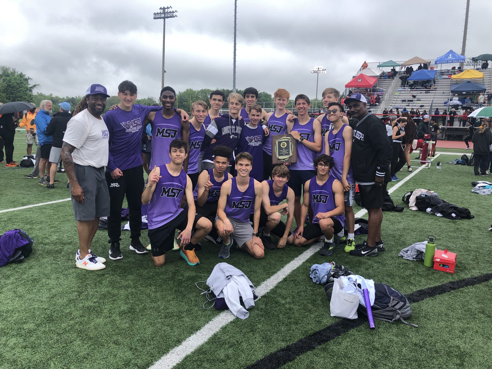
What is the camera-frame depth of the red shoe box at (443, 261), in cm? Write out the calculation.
Edges: (445, 249), (445, 271)
Actual span parallel to the image plane ≈ 29.0 cm
Span in the image = 271 − 249 = 22 px
Focal length ≈ 320 px
Distance from the camera = focal length × actual span / span in the image = 320 × 29.0 / 22 = 421.8 cm
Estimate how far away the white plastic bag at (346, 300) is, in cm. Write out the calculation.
Edges: (344, 276), (344, 318)
Actual span parallel to the image plane ≈ 40.0 cm
Span in the image = 318 − 276 = 42 px
Distance from the camera = focal length × actual span / span in the image = 320 × 40.0 / 42 = 304.8 cm
